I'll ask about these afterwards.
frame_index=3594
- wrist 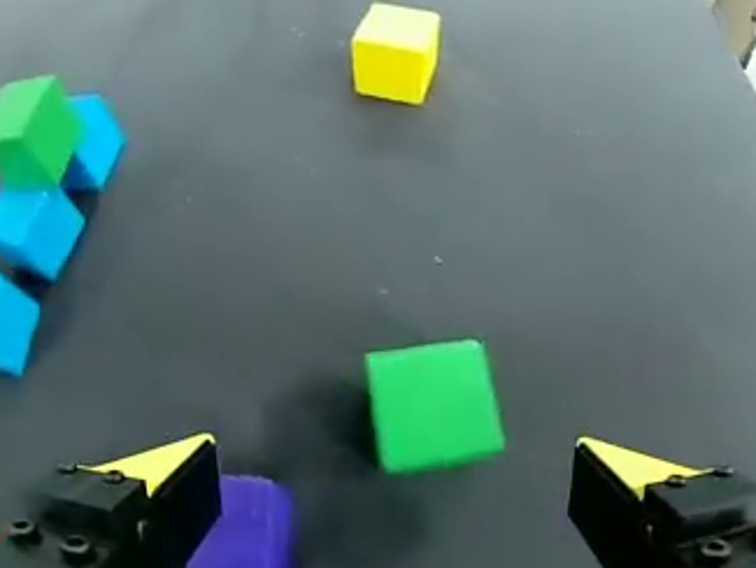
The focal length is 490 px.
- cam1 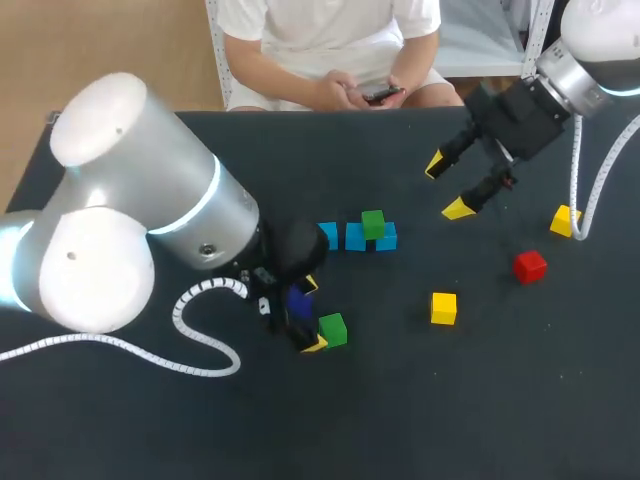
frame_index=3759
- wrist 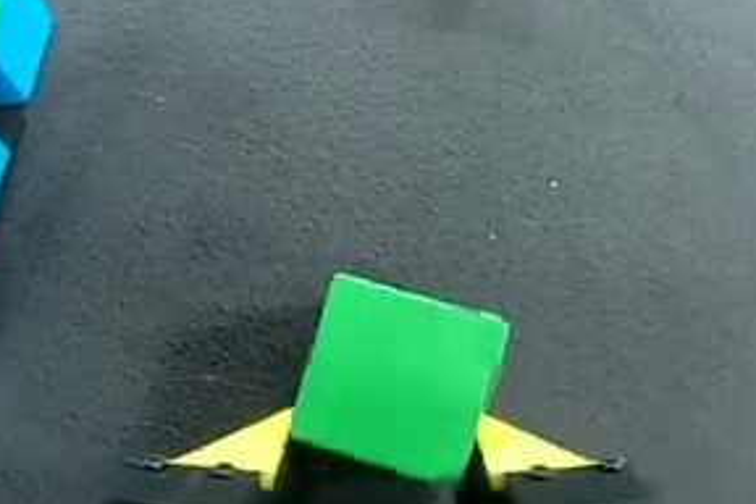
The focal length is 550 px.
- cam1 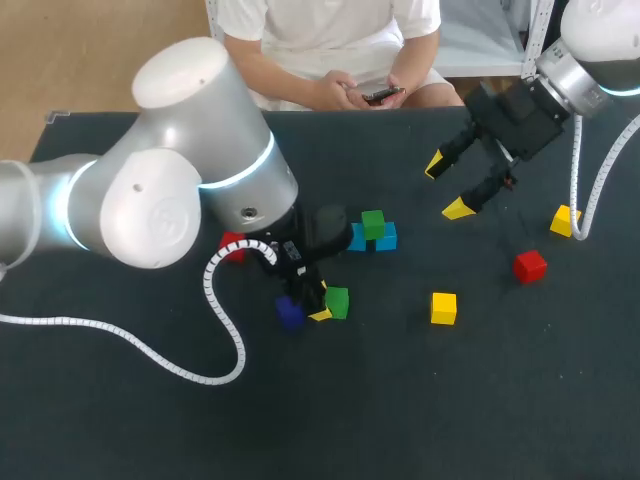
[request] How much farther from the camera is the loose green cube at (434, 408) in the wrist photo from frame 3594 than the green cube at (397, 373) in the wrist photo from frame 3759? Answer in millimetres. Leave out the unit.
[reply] 30
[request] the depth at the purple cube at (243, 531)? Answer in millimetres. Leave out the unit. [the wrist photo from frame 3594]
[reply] 103
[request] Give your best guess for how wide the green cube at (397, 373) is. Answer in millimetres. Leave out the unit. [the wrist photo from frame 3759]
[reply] 31
